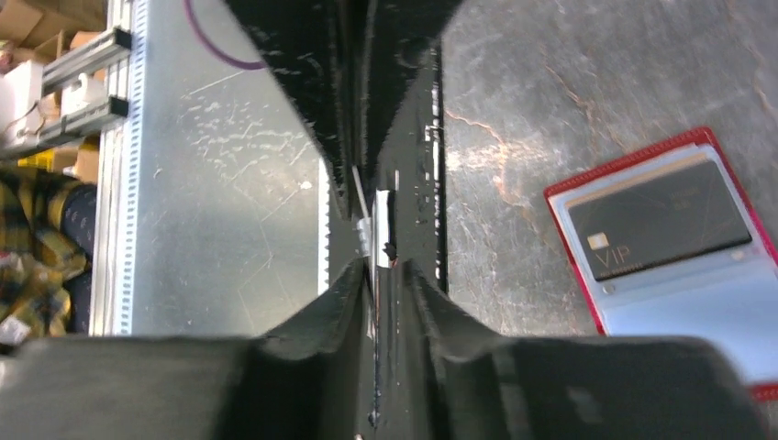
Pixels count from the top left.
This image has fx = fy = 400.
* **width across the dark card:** 6 cm
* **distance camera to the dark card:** 25 cm
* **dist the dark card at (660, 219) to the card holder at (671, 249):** 2 cm
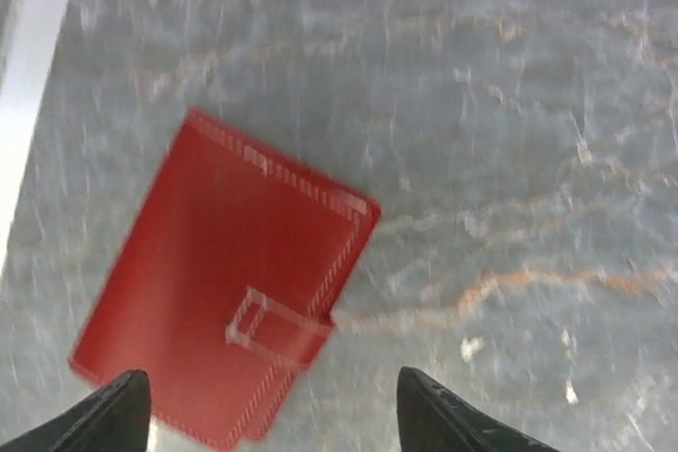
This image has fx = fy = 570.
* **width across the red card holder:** 8 cm
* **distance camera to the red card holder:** 20 cm
